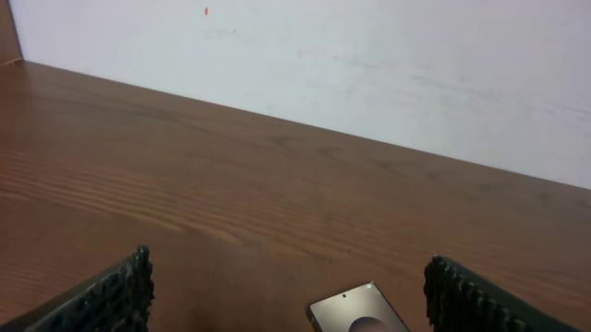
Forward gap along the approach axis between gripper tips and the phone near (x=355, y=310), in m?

0.113 metres

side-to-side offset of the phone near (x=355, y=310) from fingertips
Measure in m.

right 0.053 metres

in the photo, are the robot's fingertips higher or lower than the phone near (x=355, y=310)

higher

